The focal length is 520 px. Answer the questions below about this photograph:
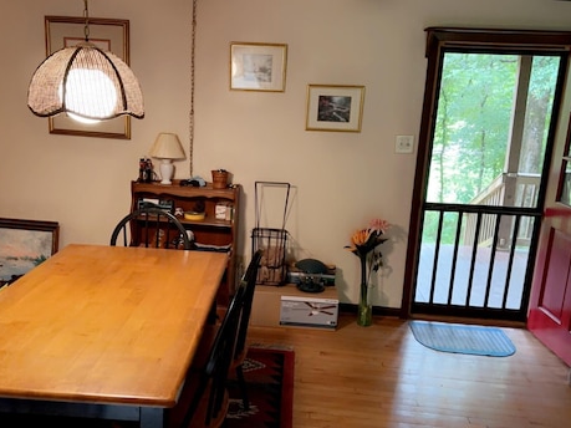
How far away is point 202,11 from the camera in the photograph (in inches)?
132

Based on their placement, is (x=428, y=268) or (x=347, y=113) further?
(x=428, y=268)

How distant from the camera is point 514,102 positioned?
3517 millimetres

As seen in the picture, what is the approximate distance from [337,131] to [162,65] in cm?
125

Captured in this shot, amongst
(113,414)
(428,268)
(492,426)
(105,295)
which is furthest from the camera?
(428,268)

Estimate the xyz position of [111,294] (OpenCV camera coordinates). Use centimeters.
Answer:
(-68, 31, 198)

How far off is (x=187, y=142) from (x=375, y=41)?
1.41m

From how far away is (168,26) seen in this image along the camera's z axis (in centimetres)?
338

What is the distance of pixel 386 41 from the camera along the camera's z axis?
3.36 metres

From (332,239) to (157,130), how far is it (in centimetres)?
144

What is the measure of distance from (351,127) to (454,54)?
82 centimetres

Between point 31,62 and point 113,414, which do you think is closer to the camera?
point 113,414

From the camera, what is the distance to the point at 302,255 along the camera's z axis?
3.70 m

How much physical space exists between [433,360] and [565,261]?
39.5 inches

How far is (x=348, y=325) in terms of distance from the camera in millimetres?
3572

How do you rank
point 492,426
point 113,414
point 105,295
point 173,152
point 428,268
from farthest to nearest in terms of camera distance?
1. point 428,268
2. point 173,152
3. point 492,426
4. point 105,295
5. point 113,414

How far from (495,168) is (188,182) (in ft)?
6.93

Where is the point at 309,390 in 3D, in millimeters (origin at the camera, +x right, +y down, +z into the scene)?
(124, 932, 2752)

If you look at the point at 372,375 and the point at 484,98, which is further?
the point at 484,98

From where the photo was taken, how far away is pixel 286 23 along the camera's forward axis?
3353 millimetres

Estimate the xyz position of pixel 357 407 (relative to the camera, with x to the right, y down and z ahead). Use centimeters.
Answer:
(36, 97, 263)

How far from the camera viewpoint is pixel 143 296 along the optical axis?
198 cm

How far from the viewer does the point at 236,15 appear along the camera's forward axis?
3355 mm
